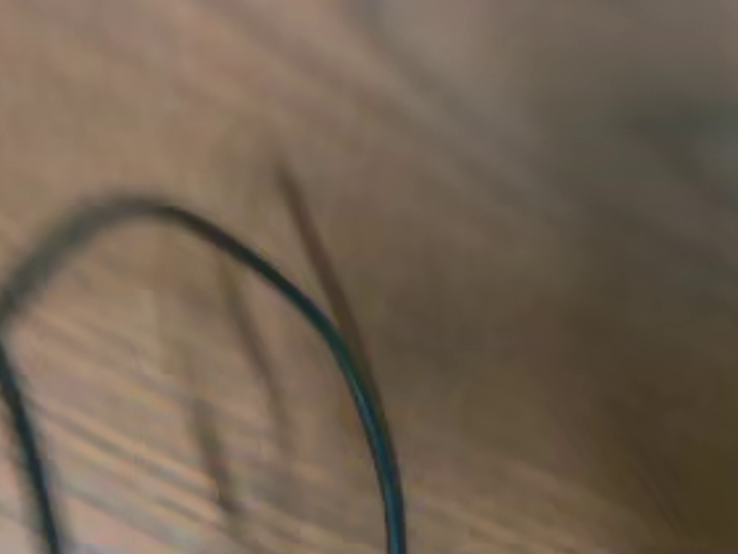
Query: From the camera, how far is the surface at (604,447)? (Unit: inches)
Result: 9.5 inches, roughly.
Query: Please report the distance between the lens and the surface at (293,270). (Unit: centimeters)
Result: The surface at (293,270) sits about 24.2 centimeters away.
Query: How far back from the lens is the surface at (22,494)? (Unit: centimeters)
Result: Roughly 21.5 centimeters from the viewpoint.
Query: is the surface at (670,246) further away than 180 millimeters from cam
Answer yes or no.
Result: Yes
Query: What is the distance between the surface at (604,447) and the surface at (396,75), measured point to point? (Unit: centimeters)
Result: Best guess: 12.6 centimeters.
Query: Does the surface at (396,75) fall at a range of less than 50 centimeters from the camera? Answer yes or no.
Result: Yes
